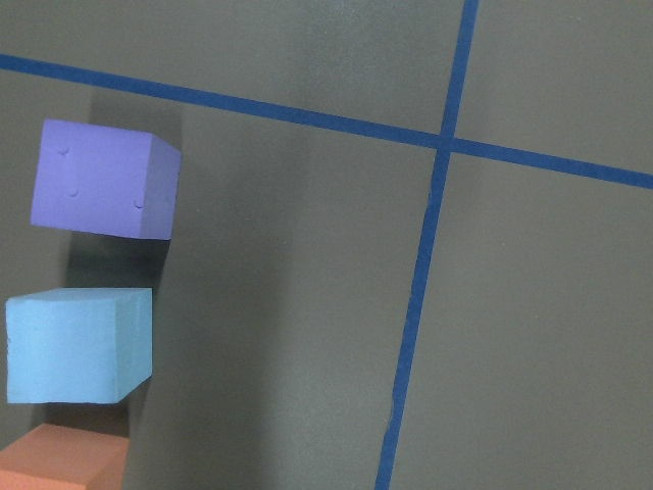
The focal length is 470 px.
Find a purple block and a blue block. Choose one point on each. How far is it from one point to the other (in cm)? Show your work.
Purple block: at (105, 179), depth ~ 26.6 cm
Blue block: at (80, 342), depth ~ 25.6 cm
Difference in the image plane ~ 9.1 cm
Depth difference = 26.6 - 25.6 = 1.0 cm
Straight-line distance = sqrt(difference in the image plane**2 + depth difference**2) = sqrt(9.1**2 + 1.0**2) = 9.2 cm
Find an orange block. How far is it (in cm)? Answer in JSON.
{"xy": [53, 458], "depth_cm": 27.6}
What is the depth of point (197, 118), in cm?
32.7
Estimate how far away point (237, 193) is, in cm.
32.8
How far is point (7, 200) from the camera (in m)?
0.324
